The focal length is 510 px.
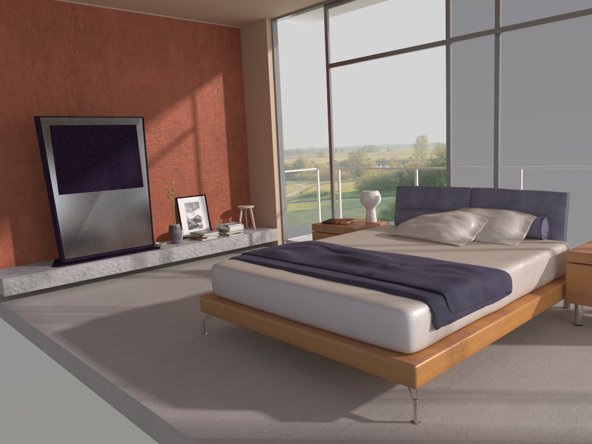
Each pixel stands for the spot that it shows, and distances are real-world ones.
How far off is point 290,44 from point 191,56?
17.5 m

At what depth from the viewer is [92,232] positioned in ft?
18.6

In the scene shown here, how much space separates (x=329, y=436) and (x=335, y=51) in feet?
75.0

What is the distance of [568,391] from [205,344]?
2.37 m

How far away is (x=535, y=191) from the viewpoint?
434cm

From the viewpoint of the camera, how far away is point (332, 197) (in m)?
6.69

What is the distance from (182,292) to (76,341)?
1383 millimetres

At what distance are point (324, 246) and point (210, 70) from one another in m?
3.99

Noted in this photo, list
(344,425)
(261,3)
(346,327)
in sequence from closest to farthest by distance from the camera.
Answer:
(344,425)
(346,327)
(261,3)

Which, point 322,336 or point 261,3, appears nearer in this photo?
point 322,336

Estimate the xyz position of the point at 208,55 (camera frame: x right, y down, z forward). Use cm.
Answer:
(-120, -230, 706)

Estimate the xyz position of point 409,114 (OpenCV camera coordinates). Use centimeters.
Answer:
(534, -507, 2412)

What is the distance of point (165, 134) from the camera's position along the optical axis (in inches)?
264

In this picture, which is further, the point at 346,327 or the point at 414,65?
the point at 414,65

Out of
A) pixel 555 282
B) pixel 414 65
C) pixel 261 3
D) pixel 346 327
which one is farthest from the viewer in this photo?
pixel 414 65

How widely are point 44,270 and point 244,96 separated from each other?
3716 millimetres

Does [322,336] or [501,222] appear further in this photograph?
[501,222]

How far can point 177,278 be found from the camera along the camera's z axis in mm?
5829

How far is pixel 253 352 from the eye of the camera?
11.8ft

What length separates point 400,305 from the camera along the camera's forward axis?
2.69m

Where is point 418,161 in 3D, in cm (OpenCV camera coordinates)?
(583, -288, 2446)

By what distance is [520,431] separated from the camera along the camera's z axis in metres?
2.47

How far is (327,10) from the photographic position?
6.34 meters
